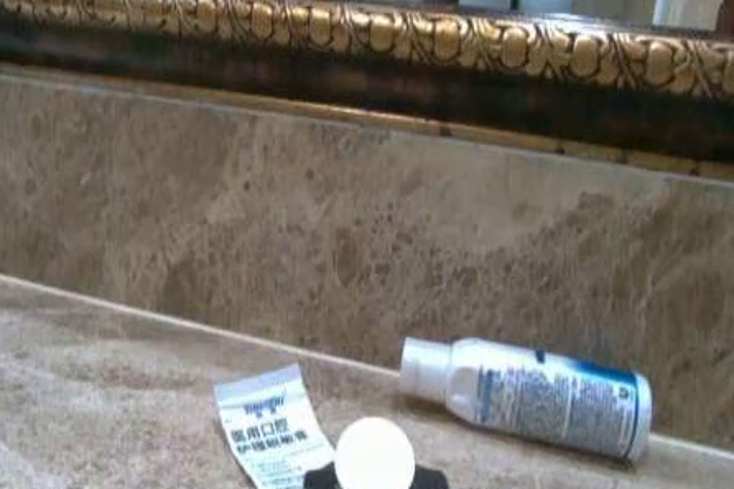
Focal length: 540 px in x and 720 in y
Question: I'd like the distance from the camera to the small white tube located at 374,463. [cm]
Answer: About 19.5 cm from the camera.

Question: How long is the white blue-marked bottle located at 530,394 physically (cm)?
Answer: Somewhere around 14.1 cm.

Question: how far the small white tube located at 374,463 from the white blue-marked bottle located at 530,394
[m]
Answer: Close to 0.147 m.

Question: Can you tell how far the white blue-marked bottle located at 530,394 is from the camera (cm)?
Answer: About 30.6 cm.

